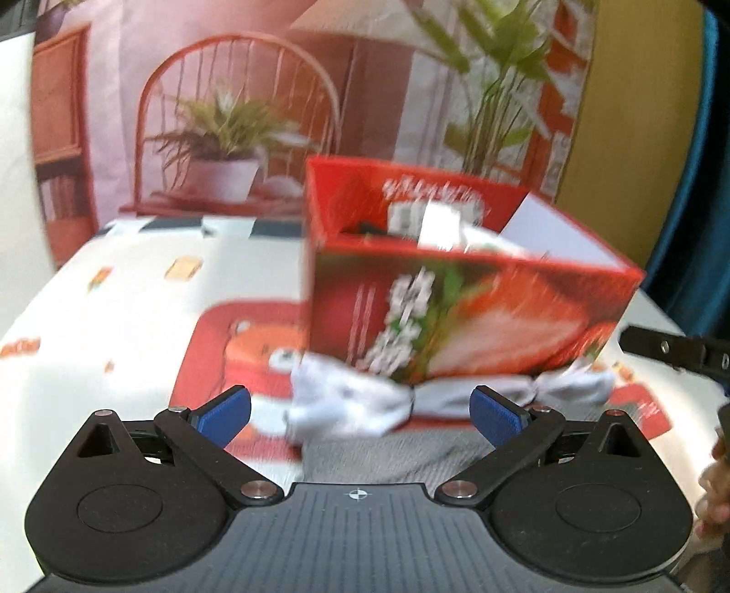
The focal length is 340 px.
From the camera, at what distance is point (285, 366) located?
0.875ft

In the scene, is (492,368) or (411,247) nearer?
(411,247)

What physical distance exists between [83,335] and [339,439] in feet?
0.873

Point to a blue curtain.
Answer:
(697, 228)

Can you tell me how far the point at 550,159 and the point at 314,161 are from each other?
539 millimetres

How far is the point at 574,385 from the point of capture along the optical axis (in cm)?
24.4

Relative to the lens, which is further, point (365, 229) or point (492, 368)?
point (365, 229)

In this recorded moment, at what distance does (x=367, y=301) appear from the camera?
0.202 meters

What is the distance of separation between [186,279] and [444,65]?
54.6 centimetres

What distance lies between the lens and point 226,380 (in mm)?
245

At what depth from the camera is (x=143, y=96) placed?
0.448 meters

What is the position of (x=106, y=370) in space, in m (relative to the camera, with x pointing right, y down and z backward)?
(-0.213, 0.056, -0.225)

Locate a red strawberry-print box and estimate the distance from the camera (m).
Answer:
(460, 314), 0.219 m

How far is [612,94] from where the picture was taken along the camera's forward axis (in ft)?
1.524

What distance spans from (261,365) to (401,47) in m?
0.554

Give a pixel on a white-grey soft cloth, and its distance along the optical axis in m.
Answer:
[351,403], 0.210 m

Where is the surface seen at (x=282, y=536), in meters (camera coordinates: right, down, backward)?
(-0.013, 0.038, -0.046)

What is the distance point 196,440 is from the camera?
0.241ft

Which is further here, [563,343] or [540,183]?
[540,183]

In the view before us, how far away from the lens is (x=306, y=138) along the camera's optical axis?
555 mm
